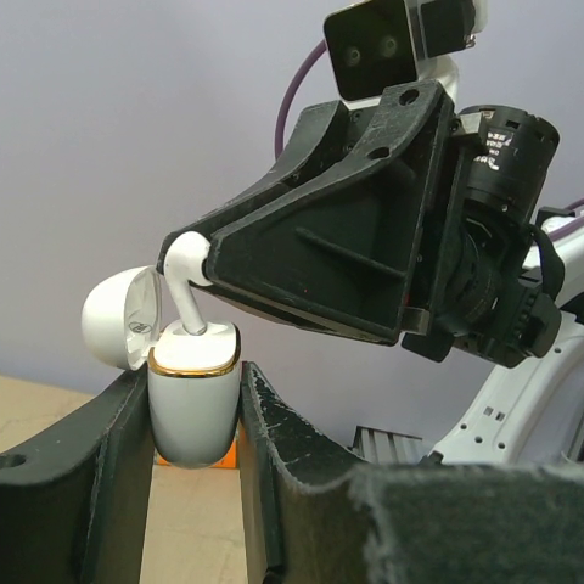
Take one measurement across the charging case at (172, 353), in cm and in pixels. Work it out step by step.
Physical span ≈ 4.9 cm
Endpoints: (118, 274), (231, 440)
Apparent span = √((231 − 118)² + (440 − 274)²) = 201 px
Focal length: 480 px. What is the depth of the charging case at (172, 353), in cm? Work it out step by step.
Distance from the camera = focal length × physical span / apparent span = 480 × 4.9 / 201 = 11.7 cm
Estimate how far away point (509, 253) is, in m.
0.27
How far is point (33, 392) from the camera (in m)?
0.77
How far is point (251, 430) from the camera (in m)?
0.09
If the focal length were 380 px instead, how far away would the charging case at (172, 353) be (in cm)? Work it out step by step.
Distance from the camera = focal length × physical span / apparent span = 380 × 4.9 / 201 = 9.3 cm
